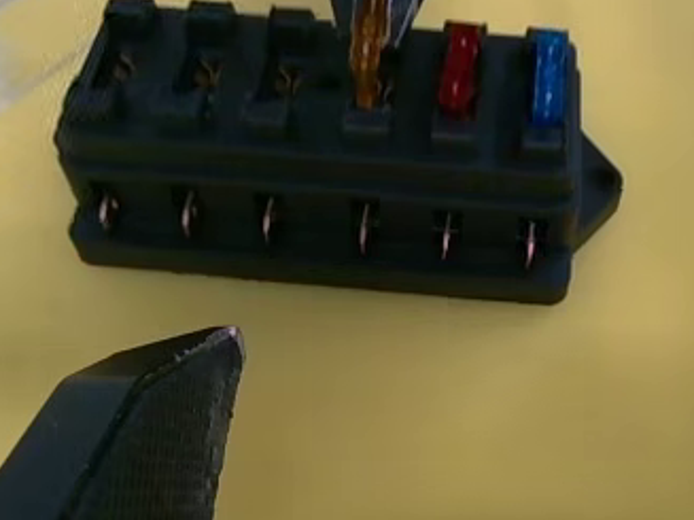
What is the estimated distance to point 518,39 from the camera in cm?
15.7

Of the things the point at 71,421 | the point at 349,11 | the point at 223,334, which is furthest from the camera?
the point at 349,11

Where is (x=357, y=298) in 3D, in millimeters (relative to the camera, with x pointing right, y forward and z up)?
(2, 161, -7)

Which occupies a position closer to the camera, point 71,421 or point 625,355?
point 71,421

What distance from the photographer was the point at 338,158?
145 millimetres

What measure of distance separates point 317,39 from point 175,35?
28 millimetres

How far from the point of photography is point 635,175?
0.173 m

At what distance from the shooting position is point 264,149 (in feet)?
0.481

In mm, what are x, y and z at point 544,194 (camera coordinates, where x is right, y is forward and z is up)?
(34, 142, 11)

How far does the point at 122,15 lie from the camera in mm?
164

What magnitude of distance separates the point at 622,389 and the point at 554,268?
0.025 metres

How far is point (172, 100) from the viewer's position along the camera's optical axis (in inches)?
5.97

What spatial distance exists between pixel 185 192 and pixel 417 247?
4.4 cm

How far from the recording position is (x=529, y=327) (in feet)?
0.506

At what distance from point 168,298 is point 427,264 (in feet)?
0.164

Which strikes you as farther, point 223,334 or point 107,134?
point 107,134

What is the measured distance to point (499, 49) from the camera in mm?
154

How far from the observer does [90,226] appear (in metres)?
0.165

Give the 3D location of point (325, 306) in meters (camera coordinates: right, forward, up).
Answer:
(-0.004, 0.161, -0.009)

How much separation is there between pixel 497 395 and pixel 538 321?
0.058 ft

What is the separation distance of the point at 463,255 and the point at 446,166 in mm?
21

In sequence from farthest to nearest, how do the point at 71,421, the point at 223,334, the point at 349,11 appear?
the point at 349,11 > the point at 223,334 > the point at 71,421

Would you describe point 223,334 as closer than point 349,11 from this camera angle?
Yes
